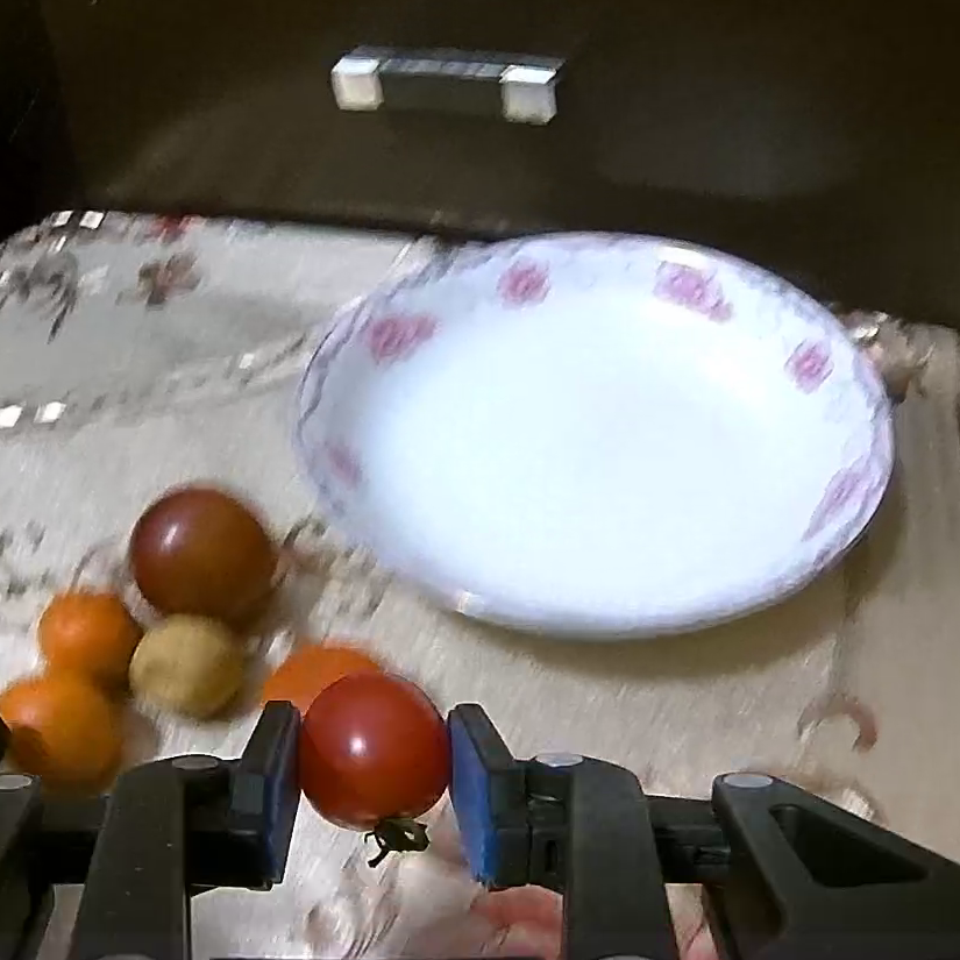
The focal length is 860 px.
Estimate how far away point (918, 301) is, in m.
0.29
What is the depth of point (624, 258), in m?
0.31
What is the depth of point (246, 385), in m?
0.33
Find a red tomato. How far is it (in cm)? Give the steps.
Location: (372, 749)
Endpoints: (374, 672), (374, 826)
Span in pixels = 826 - 672 = 154 px
True span ≈ 2.5 cm
Distance = focal length * true span / span in pixels = 860 * 2.5 / 154 = 14.0 cm
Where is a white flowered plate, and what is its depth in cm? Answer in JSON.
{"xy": [830, 510], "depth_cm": 21.5}
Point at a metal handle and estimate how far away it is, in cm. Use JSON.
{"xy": [446, 80], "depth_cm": 30.0}
